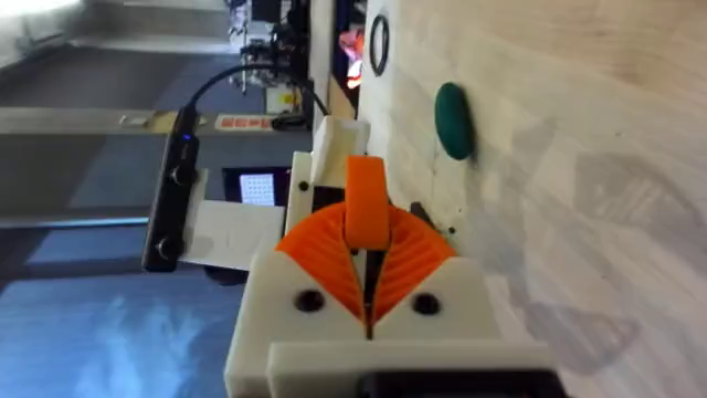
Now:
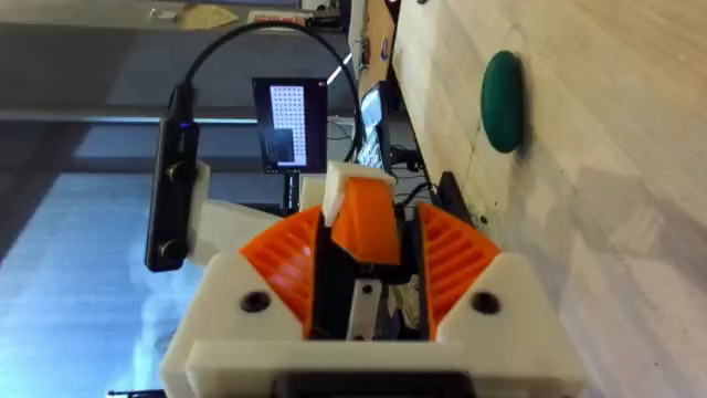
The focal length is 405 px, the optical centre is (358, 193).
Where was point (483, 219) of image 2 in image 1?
[451, 230]
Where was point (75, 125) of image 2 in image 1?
[33, 231]
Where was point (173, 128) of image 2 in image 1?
[178, 141]
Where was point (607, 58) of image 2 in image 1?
[521, 62]
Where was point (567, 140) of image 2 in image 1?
[505, 132]
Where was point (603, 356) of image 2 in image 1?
[562, 293]
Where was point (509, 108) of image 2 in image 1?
[458, 122]
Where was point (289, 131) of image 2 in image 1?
hidden
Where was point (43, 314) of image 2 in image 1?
out of view
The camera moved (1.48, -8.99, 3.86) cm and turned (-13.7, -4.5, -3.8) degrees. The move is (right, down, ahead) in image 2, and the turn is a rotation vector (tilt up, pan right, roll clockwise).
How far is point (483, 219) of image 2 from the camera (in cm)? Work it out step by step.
Match in image 1: (451, 230)
Lens distortion: small
With the camera's turn undone = (451, 230) rotated by (13.7, 4.5, 3.8) degrees = (486, 140)
Shift in y = 140 - 219 = -79 px
Pixels from centre = 140 - 193 = -53 px
Depth = (focal length * move down - pixels from centre * move ahead) / shift = (405 * (-8.99) - (-53) * 3.86) / (-79) = (-3640.95 - (-204.58)) / (-79) = -3436.37 / (-79) = 43.5 cm
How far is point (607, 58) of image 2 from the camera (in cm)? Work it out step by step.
Match in image 1: (521, 62)
Lens distortion: small
With the camera's turn undone = (521, 62) rotated by (13.7, 4.5, 3.8) degrees = (595, -50)
Shift in y = -50 - 58 = -108 px
Pixels from centre = -50 - 193 = -243 px
Depth = (focal length * move down - pixels from centre * move ahead) / shift = (405 * (-8.99) - (-243) * 3.86) / (-108) = (-3640.95 - (-937.98)) / (-108) = -2702.97 / (-108) = 25.0 cm
